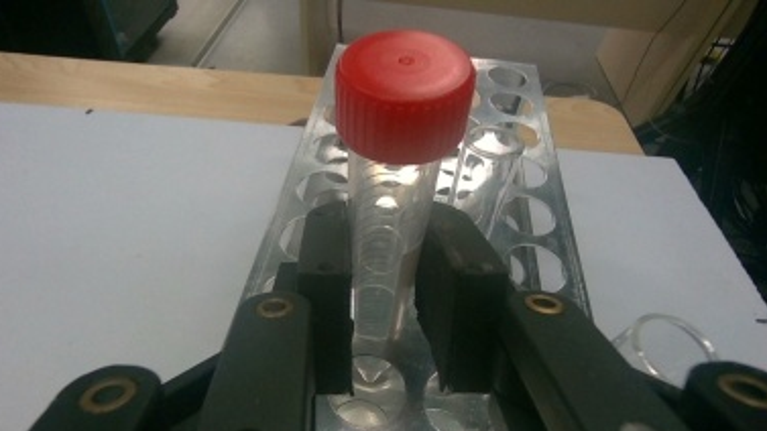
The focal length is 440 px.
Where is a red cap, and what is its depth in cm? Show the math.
Pixel: (403, 76)
Edges: (336, 97), (470, 97)
Span in the image = 470 - 336 = 134 px
Real span ~ 2.0 cm
Distance = focal length * real span / span in the image = 440 * 2.0 / 134 = 6.6 cm
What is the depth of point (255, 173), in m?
0.268
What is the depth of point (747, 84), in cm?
94.6
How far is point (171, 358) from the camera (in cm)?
18.9
